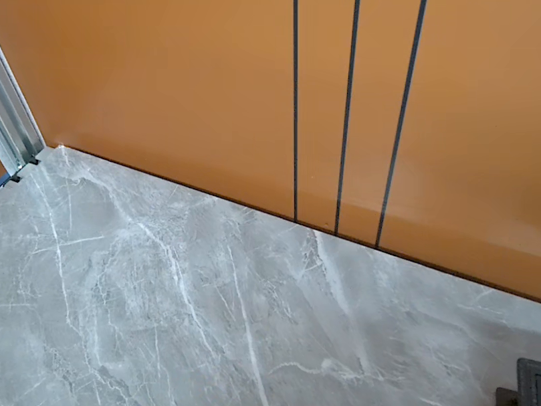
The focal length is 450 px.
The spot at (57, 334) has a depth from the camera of 32 cm.
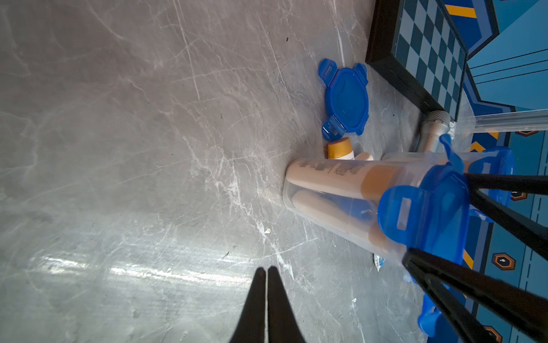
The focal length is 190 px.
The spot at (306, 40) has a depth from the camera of 24 cm.
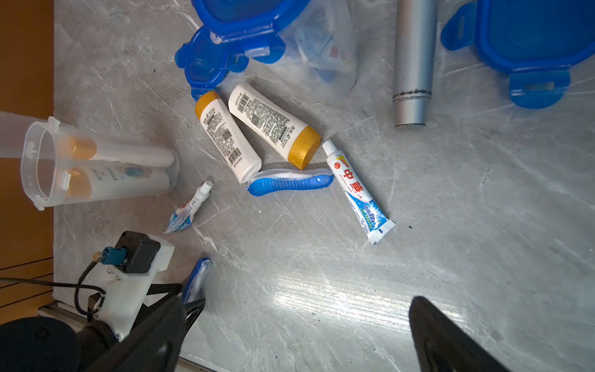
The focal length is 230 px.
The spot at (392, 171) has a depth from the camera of 23 cm.
